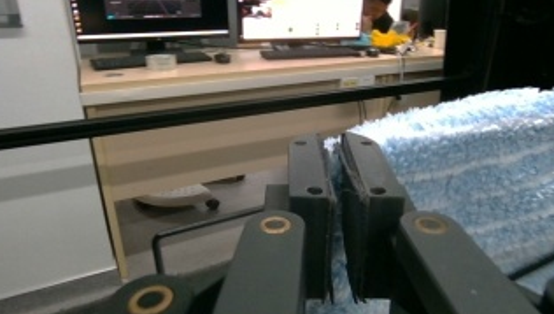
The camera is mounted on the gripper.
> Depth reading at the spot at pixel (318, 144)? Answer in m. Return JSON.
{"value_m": 0.11}
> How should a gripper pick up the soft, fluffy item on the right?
Pinch a fold of fabric
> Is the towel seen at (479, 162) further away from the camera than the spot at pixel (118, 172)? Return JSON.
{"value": false}
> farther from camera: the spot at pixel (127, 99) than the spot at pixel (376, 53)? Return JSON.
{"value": false}
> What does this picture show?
A dark robotic gripper is in front of a fluffy light-blue striped cloth and a black bar, with a desk holding monitors and keyboards in the background.
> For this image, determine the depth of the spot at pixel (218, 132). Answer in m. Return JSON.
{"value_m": 1.41}
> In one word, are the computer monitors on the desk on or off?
On
